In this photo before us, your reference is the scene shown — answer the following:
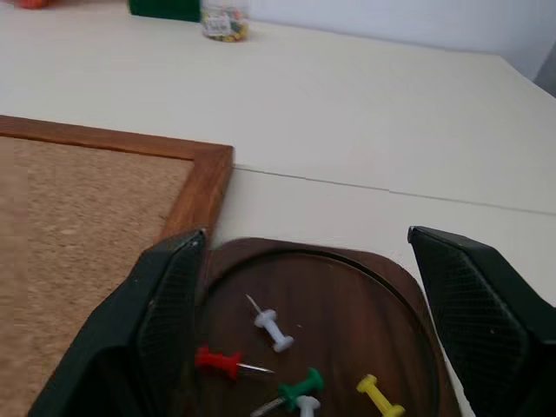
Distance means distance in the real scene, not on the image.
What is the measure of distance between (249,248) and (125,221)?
0.055 meters

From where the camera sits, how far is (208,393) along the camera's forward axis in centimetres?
10.5

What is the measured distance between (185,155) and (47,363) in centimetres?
11.7

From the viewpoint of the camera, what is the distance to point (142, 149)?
0.185 m

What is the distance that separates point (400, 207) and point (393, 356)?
0.100 meters

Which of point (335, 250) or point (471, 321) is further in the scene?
point (335, 250)

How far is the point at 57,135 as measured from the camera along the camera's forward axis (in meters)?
0.186

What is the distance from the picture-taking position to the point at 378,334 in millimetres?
124

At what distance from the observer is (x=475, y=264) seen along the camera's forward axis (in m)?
0.070

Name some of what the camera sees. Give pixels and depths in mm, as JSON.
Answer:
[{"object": "dark brown tray", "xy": [348, 301], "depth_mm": 133}]

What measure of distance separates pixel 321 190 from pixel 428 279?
0.365 ft

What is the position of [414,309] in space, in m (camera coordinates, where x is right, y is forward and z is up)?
(0.057, 0.134, -0.041)

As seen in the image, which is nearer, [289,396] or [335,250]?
[289,396]

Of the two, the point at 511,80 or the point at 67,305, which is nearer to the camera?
the point at 67,305

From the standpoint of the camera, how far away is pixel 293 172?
208mm

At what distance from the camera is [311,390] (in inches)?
4.30

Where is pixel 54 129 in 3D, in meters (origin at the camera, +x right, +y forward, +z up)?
(-0.124, 0.190, 0.044)

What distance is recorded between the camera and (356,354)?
118mm
